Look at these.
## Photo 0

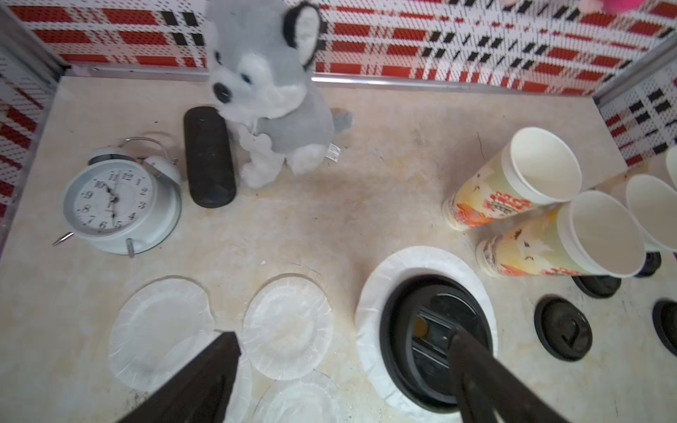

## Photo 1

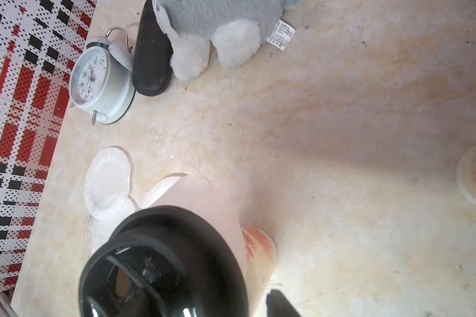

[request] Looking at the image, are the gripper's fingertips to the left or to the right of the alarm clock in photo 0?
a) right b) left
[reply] a
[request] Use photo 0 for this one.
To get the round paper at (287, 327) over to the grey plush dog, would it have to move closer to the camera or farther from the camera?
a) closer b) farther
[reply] a
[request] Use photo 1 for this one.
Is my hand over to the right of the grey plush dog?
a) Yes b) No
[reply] b
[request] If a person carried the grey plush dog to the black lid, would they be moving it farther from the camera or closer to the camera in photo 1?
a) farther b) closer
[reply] b
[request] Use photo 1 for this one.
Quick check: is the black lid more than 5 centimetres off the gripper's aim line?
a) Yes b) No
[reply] b
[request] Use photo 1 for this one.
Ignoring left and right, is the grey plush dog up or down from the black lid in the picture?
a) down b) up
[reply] b
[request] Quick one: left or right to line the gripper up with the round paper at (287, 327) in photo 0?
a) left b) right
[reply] a
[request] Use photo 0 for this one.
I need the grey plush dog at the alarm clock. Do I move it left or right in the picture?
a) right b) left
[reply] b
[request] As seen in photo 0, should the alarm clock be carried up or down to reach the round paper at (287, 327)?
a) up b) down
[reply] b
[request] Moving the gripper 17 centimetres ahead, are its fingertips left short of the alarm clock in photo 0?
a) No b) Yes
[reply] b
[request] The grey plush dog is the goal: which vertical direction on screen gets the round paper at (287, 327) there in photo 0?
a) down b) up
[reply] b
